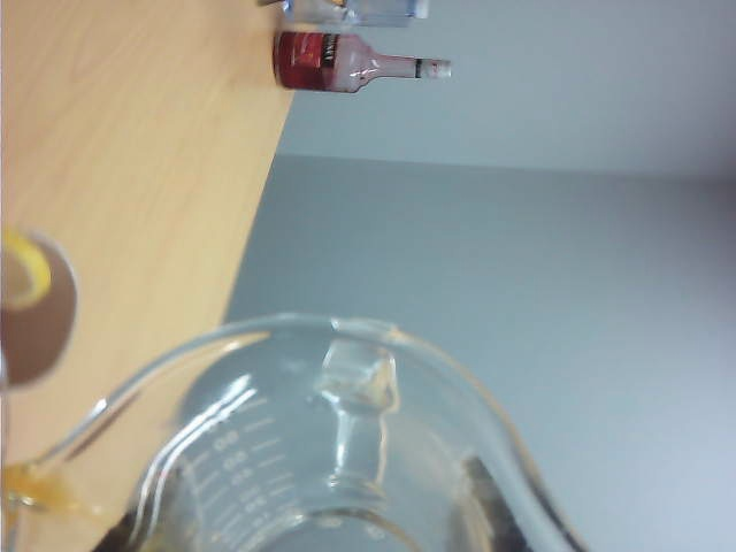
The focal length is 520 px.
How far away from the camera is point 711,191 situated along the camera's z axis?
2.023 metres

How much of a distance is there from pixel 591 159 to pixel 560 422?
1.092 meters

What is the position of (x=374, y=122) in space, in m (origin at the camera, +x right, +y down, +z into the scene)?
(-0.001, -0.615, 2.120)

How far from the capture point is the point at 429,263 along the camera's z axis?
1.928 metres

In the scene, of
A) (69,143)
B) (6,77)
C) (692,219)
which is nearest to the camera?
(6,77)

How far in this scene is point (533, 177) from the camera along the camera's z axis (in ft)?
7.059

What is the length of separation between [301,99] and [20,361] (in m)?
1.971

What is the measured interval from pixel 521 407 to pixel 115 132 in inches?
55.22

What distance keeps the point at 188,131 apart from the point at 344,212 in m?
1.553

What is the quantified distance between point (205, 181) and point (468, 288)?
52.72 inches

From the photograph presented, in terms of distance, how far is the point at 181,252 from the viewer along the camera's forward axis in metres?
0.582

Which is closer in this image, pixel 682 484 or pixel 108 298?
pixel 108 298

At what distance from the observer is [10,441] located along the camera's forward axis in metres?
0.355

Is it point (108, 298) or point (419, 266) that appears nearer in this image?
point (108, 298)

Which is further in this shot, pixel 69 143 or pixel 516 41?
pixel 516 41

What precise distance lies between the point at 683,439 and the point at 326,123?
5.483ft

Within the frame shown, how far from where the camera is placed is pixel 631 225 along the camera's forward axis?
195.9 cm

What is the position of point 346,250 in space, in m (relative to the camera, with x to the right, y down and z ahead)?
(-0.107, -0.093, 2.002)

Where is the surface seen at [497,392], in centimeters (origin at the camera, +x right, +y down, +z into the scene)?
(37.6, 36.3, 160.7)

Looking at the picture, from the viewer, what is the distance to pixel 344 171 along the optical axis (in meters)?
2.271

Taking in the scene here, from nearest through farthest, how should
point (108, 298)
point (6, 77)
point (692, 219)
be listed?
point (6, 77)
point (108, 298)
point (692, 219)

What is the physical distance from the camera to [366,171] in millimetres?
2260

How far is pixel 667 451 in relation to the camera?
146.2 centimetres
